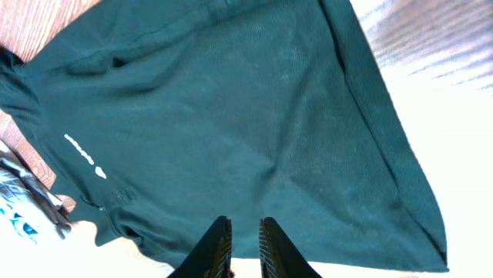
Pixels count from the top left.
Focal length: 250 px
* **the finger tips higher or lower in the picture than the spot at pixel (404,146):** lower
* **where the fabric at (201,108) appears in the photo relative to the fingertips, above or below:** above
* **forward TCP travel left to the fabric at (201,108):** 178 millimeters
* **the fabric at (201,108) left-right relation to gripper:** left
